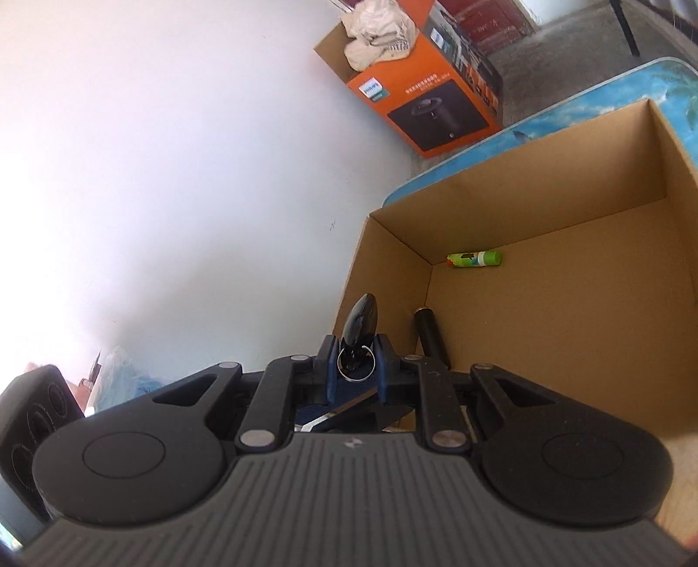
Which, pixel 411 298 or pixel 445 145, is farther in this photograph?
pixel 445 145

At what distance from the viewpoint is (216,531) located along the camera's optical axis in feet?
0.106

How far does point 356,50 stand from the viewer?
1.097 m

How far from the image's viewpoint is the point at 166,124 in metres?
0.820

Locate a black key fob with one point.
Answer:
(360,323)

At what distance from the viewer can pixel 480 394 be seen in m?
0.079

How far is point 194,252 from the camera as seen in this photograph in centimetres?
83.5

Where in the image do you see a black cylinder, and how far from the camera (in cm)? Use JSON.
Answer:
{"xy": [430, 336], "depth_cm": 34.2}

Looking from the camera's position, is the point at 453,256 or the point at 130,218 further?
the point at 130,218

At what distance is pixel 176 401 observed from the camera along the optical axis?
0.070 m

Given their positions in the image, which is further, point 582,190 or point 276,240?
point 276,240

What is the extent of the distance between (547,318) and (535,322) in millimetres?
13

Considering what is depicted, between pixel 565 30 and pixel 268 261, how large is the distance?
71.48 inches

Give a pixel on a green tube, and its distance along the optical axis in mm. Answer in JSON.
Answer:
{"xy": [473, 258], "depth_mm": 354}

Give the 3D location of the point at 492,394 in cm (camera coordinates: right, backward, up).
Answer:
(3.5, -7.2, -3.2)

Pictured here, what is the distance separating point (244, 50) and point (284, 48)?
0.206 m

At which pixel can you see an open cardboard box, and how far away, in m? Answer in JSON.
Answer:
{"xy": [545, 196], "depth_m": 0.263}

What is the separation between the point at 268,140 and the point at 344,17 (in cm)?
77.5

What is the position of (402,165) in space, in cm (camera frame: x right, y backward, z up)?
(23.9, -149.2, 48.6)

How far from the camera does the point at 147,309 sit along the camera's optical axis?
72.3 cm

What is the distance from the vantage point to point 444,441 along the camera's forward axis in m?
0.056
